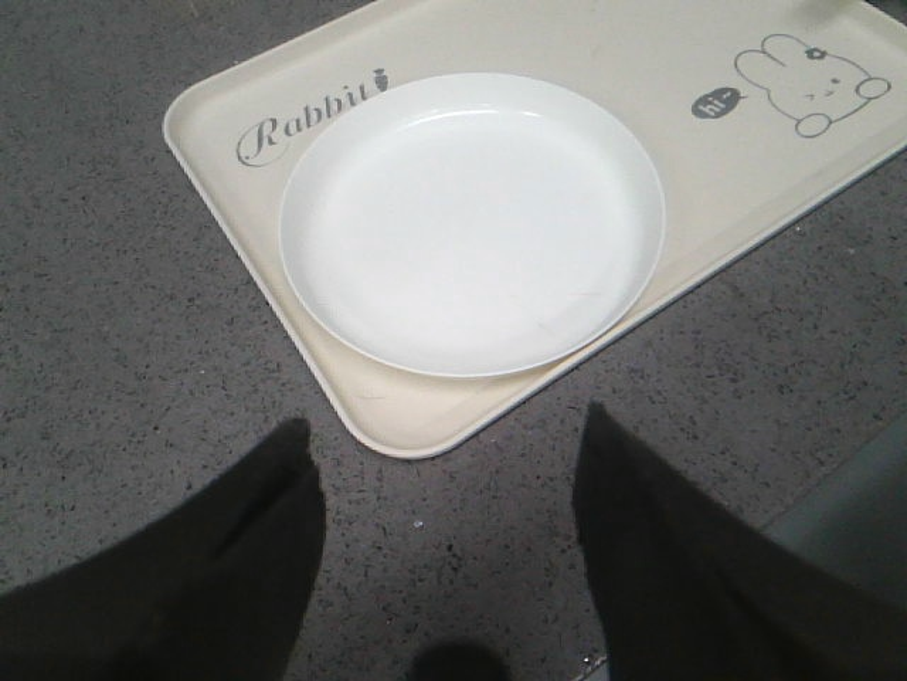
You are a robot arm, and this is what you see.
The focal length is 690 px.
In this picture, how far from the camera is the plate? Answer in mm. No need to be exact.
Roughly 352 millimetres from the viewpoint.
Find the true width of the plate. Answer in mm. No need to be exact.
182 millimetres or so.
